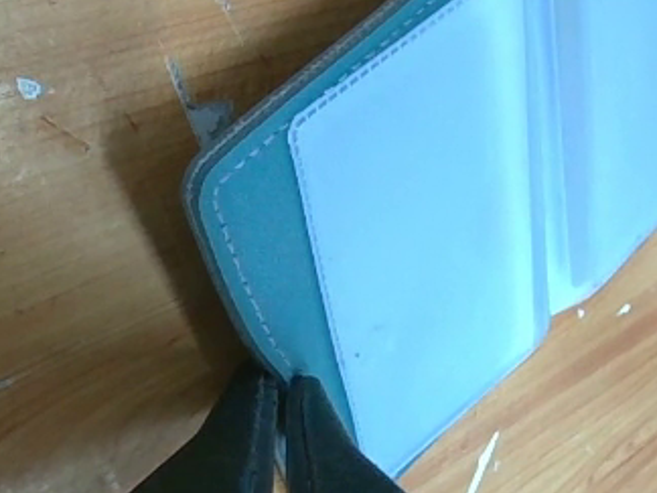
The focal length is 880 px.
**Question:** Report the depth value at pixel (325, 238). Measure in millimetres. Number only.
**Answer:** 137

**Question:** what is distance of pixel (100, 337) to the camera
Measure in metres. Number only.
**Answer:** 0.124

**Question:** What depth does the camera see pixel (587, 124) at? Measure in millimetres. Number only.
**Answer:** 181

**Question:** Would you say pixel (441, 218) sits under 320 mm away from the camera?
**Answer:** Yes.

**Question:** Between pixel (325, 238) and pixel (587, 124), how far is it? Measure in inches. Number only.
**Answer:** 2.9

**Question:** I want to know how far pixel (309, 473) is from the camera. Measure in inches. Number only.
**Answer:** 3.8

